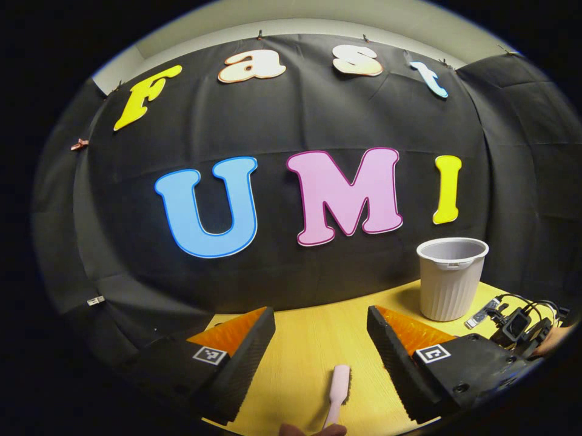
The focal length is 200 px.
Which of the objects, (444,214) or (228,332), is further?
(444,214)

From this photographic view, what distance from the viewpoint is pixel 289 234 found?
0.548 metres

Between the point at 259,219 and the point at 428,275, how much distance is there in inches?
19.95

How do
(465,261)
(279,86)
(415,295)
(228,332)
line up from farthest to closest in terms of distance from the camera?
(415,295)
(279,86)
(465,261)
(228,332)

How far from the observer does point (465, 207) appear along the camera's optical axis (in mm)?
583

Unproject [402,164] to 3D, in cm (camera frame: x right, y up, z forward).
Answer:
(35.9, 20.6, 54.0)

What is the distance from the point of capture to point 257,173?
511 millimetres

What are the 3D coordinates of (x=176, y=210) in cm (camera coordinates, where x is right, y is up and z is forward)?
(-34.1, 2.8, 50.3)

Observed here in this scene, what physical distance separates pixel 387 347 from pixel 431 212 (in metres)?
0.683

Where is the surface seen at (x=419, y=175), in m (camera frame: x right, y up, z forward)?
(0.438, 0.172, 0.549)

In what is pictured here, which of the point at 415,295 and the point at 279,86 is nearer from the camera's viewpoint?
the point at 279,86

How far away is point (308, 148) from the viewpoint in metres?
0.506

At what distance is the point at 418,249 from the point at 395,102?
573mm

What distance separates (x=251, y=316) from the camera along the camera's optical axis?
0.127 metres

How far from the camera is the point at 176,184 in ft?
1.612

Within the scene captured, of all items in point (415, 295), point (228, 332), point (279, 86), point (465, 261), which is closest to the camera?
point (228, 332)

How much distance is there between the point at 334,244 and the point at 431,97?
0.799 metres

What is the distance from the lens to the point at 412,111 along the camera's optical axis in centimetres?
50.0

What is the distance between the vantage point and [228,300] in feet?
1.917

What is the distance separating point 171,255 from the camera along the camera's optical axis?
528 millimetres

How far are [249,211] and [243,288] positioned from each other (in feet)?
0.934

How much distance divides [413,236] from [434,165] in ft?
1.041

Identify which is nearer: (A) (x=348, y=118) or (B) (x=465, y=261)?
(B) (x=465, y=261)
